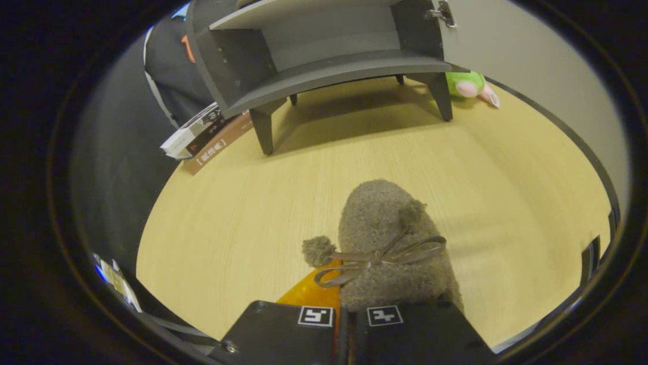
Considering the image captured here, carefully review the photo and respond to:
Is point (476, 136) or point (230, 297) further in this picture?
point (476, 136)

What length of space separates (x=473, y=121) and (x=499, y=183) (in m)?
0.177

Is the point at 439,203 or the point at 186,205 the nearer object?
the point at 439,203

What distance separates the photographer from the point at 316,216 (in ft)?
0.713

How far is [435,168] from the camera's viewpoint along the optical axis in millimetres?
208

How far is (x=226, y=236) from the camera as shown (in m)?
0.243

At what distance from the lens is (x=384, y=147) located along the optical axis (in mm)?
271

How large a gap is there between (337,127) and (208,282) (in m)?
0.370

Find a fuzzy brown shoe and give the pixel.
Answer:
(392, 250)

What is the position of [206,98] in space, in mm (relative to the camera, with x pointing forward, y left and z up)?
(588, 489, 383)

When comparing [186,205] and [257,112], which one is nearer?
[257,112]

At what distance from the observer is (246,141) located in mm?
453

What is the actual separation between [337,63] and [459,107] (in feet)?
0.886

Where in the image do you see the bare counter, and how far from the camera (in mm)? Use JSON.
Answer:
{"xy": [232, 226], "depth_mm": 254}

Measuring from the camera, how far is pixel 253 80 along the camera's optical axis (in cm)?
31.3

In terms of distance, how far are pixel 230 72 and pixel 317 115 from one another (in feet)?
0.762

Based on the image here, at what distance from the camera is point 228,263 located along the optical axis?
20.4 cm

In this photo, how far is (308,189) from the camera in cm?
25.7

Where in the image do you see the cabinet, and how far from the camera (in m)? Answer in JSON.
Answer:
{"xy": [325, 45], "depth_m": 0.351}

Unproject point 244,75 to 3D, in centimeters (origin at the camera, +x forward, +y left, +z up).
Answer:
(28.7, 16.0, 23.2)
